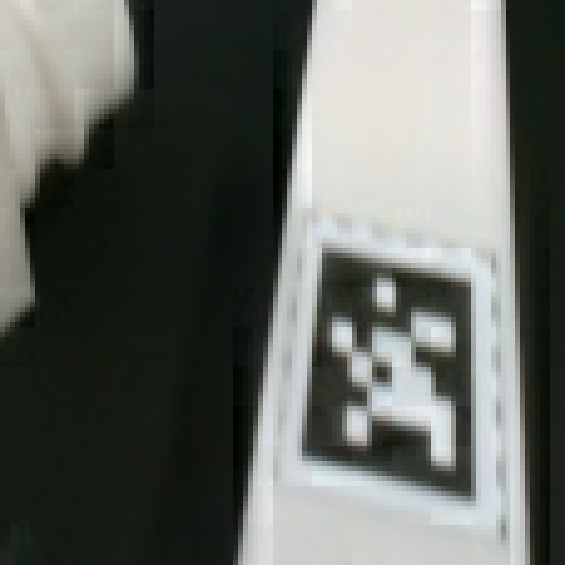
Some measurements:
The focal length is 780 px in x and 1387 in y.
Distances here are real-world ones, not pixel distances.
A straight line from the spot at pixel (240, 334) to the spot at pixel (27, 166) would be 1.5 inches long.
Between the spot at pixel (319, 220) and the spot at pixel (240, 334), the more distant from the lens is the spot at pixel (240, 334).
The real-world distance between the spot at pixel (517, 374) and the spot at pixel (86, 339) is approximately 2.9 inches.
